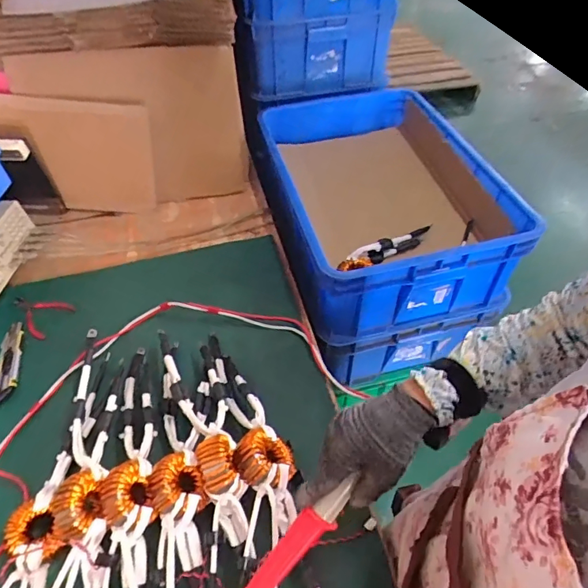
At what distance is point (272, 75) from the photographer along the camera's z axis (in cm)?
118.7

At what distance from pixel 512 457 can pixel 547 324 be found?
18.5 centimetres

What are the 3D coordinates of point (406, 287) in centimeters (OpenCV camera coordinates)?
(19.6, -1.2, 78.4)

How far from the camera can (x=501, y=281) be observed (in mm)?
841

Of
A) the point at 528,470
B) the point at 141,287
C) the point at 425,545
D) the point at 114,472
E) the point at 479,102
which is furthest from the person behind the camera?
the point at 479,102

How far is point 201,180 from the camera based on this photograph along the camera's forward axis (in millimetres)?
1027

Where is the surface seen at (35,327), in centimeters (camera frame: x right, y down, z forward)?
(-45.2, 5.9, 78.3)

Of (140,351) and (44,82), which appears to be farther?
(44,82)

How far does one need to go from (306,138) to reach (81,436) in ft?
2.768

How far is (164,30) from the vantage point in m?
0.902

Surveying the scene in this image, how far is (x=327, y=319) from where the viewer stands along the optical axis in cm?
82.5

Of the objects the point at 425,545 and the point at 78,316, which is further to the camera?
the point at 78,316

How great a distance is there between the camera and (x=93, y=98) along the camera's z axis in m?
0.896

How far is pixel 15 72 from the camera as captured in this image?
0.888 meters

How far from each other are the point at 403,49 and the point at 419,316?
216.8 centimetres

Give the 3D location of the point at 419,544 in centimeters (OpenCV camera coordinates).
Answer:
(11.3, 22.6, 40.5)

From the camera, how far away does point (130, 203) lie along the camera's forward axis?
41.17 inches

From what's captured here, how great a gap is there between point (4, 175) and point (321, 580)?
0.862 m

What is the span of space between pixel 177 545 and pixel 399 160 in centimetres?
107.9

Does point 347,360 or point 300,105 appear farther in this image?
point 300,105

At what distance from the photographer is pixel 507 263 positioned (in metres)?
0.791

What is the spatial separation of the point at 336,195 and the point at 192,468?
0.964 meters

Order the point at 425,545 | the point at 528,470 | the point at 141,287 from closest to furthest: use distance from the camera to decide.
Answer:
the point at 528,470
the point at 425,545
the point at 141,287
